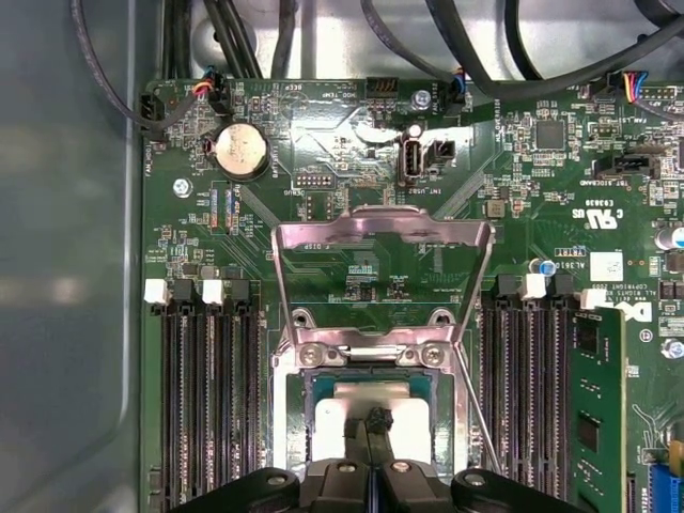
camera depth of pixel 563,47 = 0.185 m
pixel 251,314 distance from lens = 0.164 m
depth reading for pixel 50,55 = 0.119 m
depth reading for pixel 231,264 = 0.168 m
